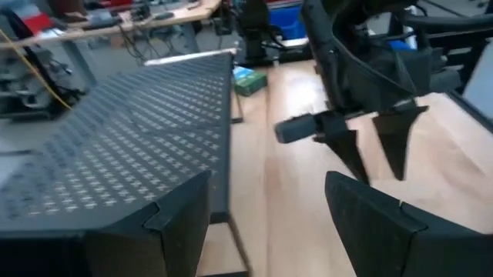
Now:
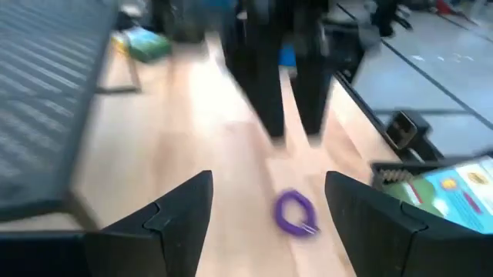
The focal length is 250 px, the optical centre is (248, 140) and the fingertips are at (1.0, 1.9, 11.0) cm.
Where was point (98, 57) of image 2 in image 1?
[228, 96]
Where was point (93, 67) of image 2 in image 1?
[227, 104]
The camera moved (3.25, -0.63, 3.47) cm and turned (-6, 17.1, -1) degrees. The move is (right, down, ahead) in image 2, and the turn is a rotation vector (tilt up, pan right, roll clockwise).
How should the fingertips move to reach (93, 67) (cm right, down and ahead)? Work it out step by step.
Same point in image 1: (227, 104)
Lens distortion: small
Without the rotation = (227, 104) rotated by (6, -17.1, 1) degrees = (147, 72)
Shift in x = 147 - 93 = 54 px
Pixels from centre = 147 - 248 = -101 px
Depth = (focal length · move right - pixels from centre · move ahead) / shift = (250 · 3.25 - (-101) · 3.47) / 54 = (812.5 - (-350.47)) / 54 = 1162.97 / 54 = 21.5 cm
Right of the camera ≈ -13.5 cm
Down from the camera ≈ -6.4 cm
From the fingertips = (right, down, depth) - fingertips = (-13.5, -6.4, 21.5) - (1.0, 1.9, 11.0) = (-14.5, -8.3, 10.5) cm
Would closing now pinch that exact spot? no
